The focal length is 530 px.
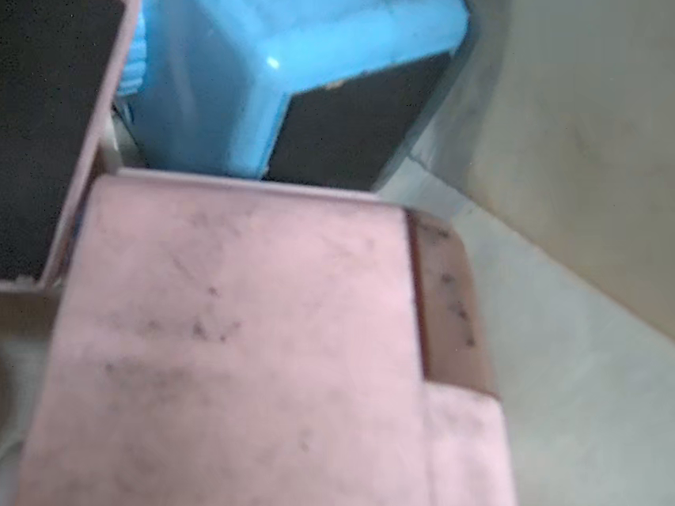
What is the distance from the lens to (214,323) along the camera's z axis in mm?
69

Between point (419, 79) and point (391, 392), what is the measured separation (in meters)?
0.05

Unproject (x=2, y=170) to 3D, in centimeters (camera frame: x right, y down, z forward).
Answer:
(-4.6, -1.1, 6.7)

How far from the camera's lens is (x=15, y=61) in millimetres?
62

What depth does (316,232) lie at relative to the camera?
8.1 centimetres

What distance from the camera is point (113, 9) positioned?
0.226 feet

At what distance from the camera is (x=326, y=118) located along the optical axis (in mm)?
93

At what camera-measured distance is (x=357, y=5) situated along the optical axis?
0.09 m

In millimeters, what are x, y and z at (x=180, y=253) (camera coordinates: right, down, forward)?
(-23, 0, 73)

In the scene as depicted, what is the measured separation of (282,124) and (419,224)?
0.03 m

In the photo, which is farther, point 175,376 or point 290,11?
point 290,11

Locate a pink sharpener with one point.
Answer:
[242,451]

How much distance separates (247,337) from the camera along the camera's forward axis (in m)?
0.07

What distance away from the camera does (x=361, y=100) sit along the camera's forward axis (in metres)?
0.10

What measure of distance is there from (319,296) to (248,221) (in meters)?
0.01

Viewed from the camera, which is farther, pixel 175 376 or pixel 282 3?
pixel 282 3
